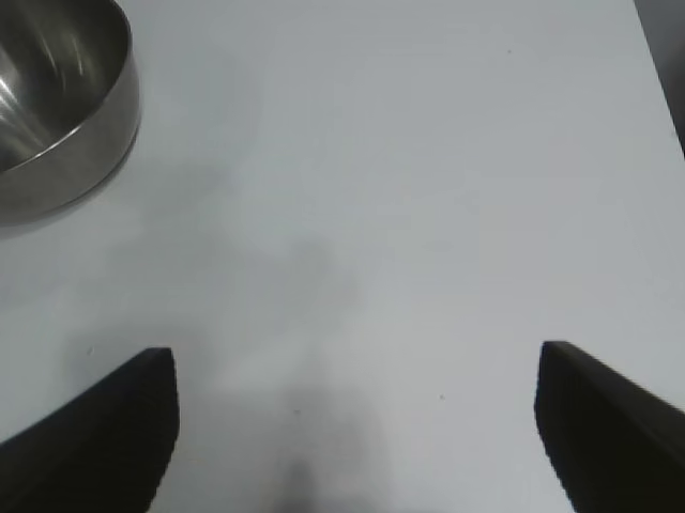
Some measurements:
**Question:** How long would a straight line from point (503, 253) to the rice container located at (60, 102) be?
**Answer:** Straight line: 343 millimetres.

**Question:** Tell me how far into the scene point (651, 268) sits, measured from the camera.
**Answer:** Looks like 359 millimetres.

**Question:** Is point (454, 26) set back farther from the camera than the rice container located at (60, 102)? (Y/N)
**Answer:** Y.

